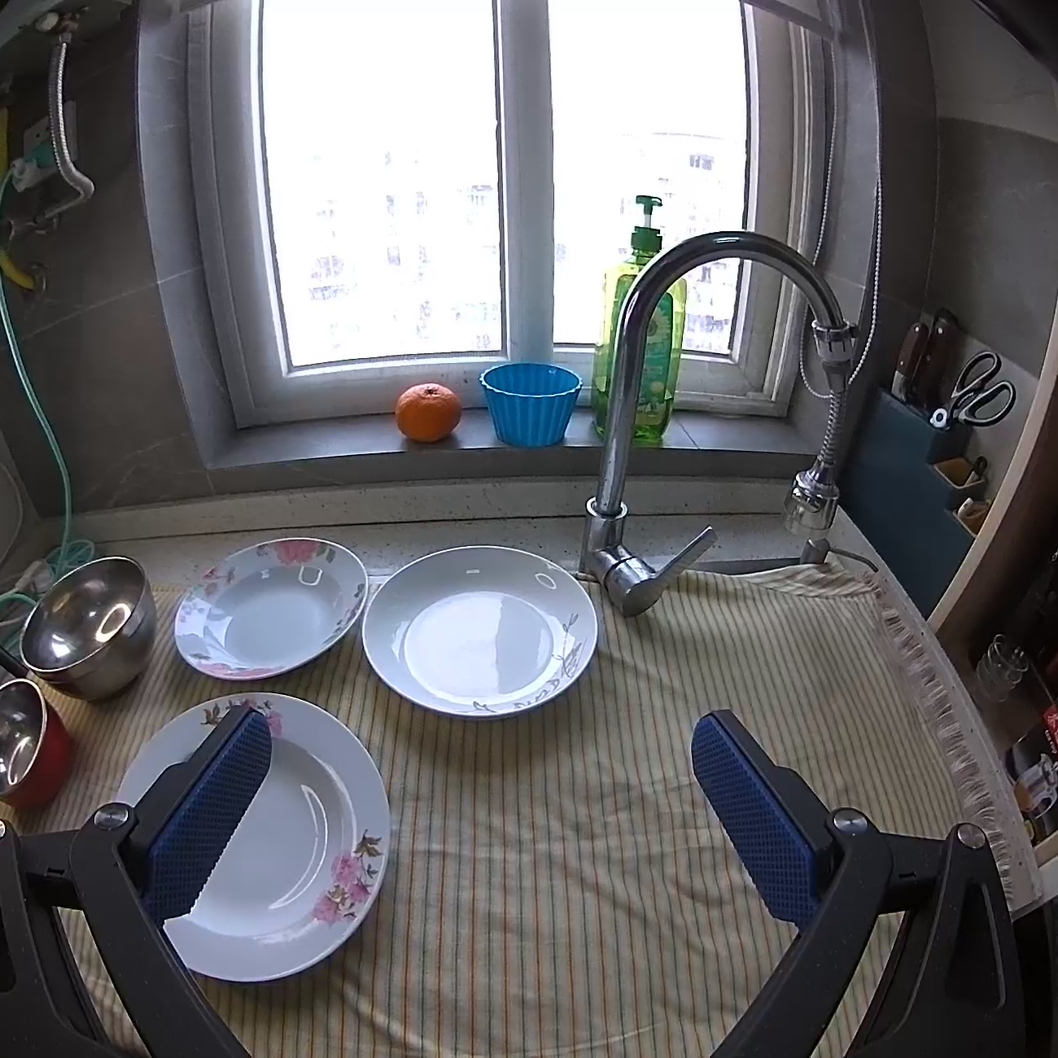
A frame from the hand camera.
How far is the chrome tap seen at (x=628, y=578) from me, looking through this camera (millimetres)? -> Its depth is about 398 millimetres.
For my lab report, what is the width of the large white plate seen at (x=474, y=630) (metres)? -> Around 0.180 metres across.
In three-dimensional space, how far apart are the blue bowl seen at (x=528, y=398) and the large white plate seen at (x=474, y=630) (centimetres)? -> That's roughly 24.3 centimetres.
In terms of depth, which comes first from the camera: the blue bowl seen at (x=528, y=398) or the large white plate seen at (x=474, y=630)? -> The large white plate is in front.
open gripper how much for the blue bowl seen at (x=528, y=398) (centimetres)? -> I'd estimate 9.2 centimetres.
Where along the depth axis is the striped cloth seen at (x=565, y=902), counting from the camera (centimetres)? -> 24.6 centimetres or so.
